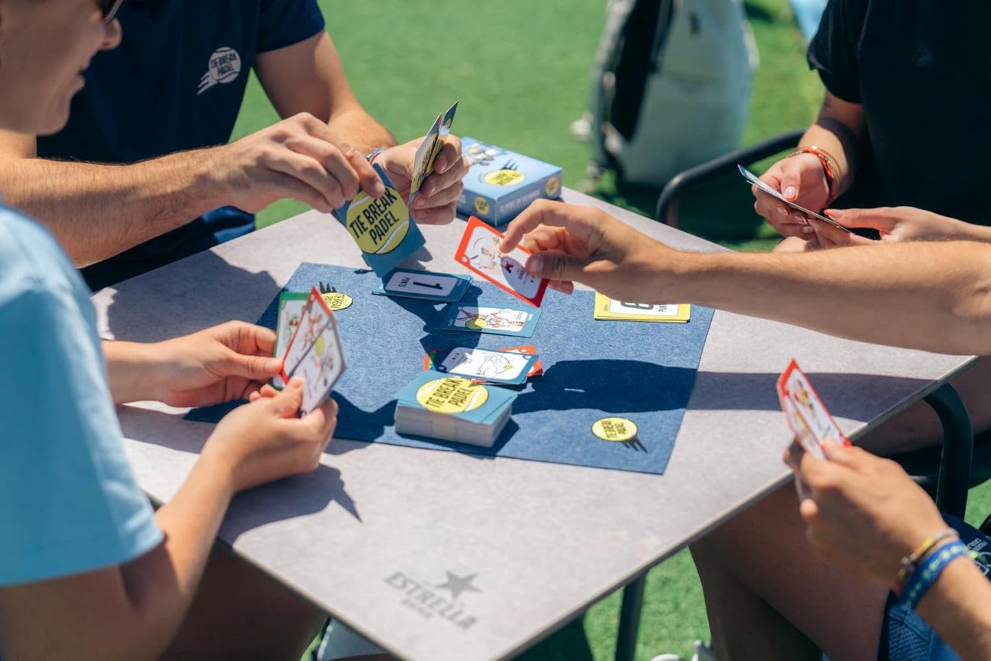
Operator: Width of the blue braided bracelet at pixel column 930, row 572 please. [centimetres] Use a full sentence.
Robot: Measured across, the blue braided bracelet at pixel column 930, row 572 comes to 1.4 cm.
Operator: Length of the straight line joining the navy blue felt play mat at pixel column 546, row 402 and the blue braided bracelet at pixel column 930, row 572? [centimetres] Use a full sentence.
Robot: The distance from the navy blue felt play mat at pixel column 546, row 402 to the blue braided bracelet at pixel column 930, row 572 is 31.7 cm.
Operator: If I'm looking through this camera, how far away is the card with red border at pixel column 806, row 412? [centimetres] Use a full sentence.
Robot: The distance between the camera and the card with red border at pixel column 806, row 412 comes out to 108.3 cm.
